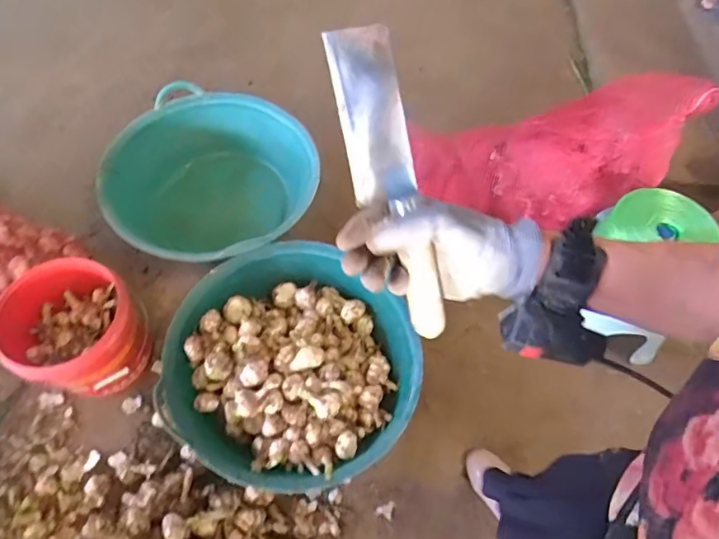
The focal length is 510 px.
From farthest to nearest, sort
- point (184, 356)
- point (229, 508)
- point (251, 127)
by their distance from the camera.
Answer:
point (251, 127) > point (184, 356) > point (229, 508)

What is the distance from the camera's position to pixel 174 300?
1.448 m

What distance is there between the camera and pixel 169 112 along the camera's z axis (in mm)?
1520

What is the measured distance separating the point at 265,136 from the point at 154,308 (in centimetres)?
61.7

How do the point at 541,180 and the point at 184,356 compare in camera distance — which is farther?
the point at 541,180

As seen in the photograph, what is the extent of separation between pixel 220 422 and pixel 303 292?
380mm

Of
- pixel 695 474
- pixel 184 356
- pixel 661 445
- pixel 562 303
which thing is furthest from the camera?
pixel 184 356

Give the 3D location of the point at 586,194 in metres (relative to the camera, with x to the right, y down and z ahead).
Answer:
(0.578, -0.192, 1.296)

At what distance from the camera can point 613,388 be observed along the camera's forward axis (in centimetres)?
140.8

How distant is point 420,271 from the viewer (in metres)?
0.386

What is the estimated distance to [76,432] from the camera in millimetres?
1236

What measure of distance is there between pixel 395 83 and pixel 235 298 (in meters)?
1.002

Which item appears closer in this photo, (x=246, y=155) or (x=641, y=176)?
(x=641, y=176)

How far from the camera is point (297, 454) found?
3.541 ft

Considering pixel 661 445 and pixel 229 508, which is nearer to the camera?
pixel 661 445

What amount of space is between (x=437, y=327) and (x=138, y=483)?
3.393 ft

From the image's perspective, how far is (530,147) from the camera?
1.413 metres

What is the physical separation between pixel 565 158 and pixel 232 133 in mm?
980

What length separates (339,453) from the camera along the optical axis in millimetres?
1102

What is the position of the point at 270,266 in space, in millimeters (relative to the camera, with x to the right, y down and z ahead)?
(-234, -8, 1346)

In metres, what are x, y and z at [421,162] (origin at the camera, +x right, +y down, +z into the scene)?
(0.174, -0.299, 1.424)

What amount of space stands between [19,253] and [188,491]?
30.41 inches

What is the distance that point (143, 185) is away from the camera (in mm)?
1576
